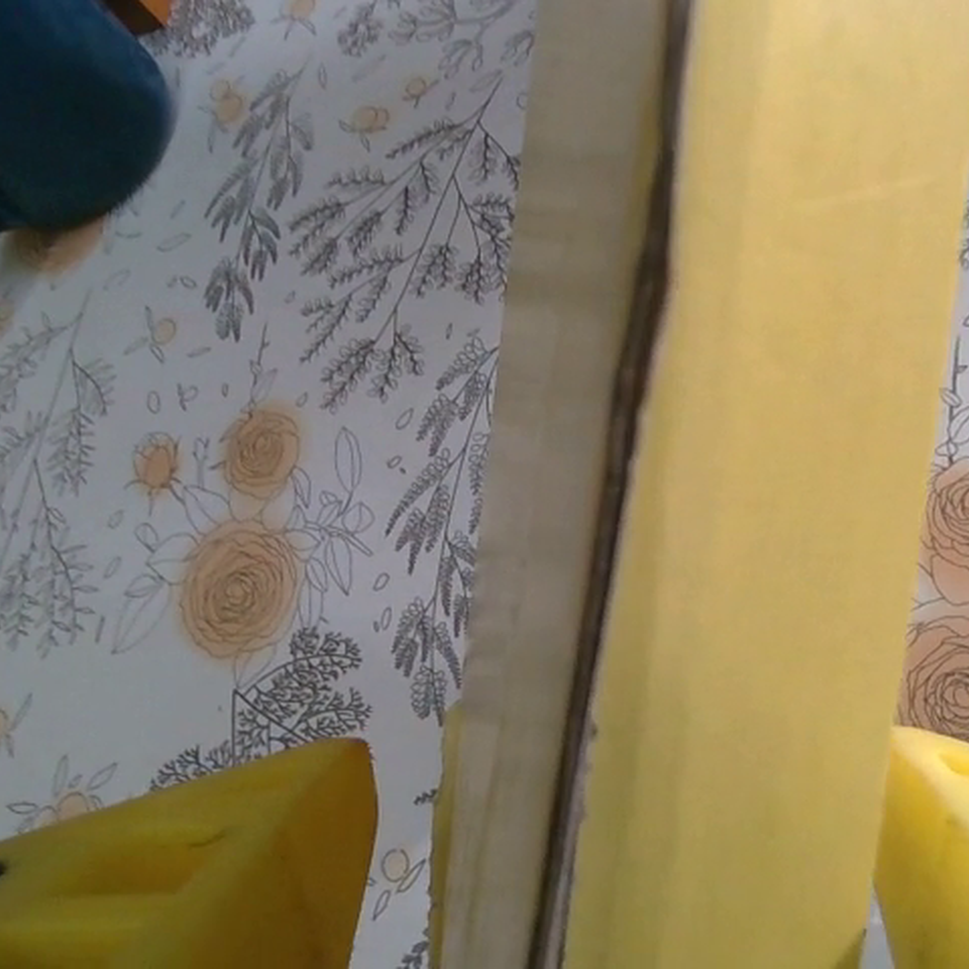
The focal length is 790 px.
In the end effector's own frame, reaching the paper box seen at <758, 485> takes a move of 0.9 cm to the right, 4.8 cm up and 2.1 cm back.
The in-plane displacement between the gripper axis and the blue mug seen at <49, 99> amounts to 17.8 cm to the left and 7.4 cm up.
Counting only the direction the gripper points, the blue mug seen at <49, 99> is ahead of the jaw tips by 20.5 cm.
